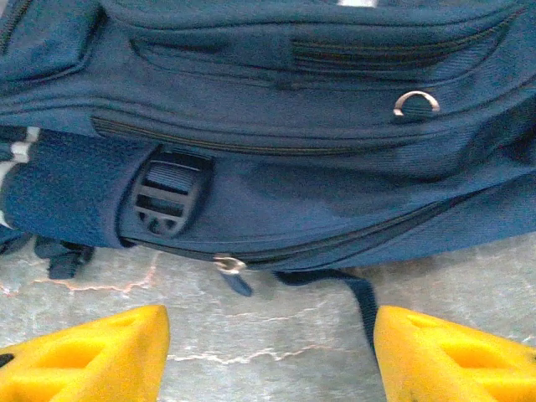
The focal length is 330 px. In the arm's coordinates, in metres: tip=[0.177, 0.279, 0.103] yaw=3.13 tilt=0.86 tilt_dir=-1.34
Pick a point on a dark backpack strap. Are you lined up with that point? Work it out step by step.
Dark backpack strap: pixel (362, 288)
Spot straight below the gripper: (318, 323)
Offset right in the image ~ 0.024 m
Offset up in the image ~ 0.017 m
Image right, in the arm's axes = (cos(yaw), sin(yaw)) = (cos(3.13), sin(3.13)) = (-1.000, 0.012)
Image up, in the arm's axes = (-sin(yaw), cos(yaw)) = (-0.012, -1.000)
Move = offset right * image right + offset up * image up = 0.024 * (-1.000, 0.012) + 0.017 * (-0.012, -1.000) = (-0.024, -0.017) m
Target = tip + move = (0.177, 0.279) + (-0.024, -0.017) = (0.153, 0.262) m
Distance to move = sqrt((-0.024)**2 + (-0.017)**2) = 0.029 m
Lined up (within 0.02 m)? 0.029 >= 0.02, so no
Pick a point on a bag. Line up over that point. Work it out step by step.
Bag: pixel (313, 138)
Spot straight below the gripper: (318, 323)
Offset right in the image ~ 0.013 m
Offset up in the image ~ 0.063 m
Image right, in the arm's axes = (cos(yaw), sin(yaw)) = (cos(3.13), sin(3.13)) = (-1.000, 0.012)
Image up, in the arm's axes = (-sin(yaw), cos(yaw)) = (-0.012, -1.000)
Move = offset right * image right + offset up * image up = 0.013 * (-1.000, 0.012) + 0.063 * (-0.012, -1.000) = (-0.014, -0.063) m
Target = tip + move = (0.177, 0.279) + (-0.014, -0.063) = (0.163, 0.216) m
Distance to move = sqrt((-0.014)**2 + (-0.063)**2) = 0.065 m
Already lined up (within 0.02 m)? 0.065 >= 0.02, so no
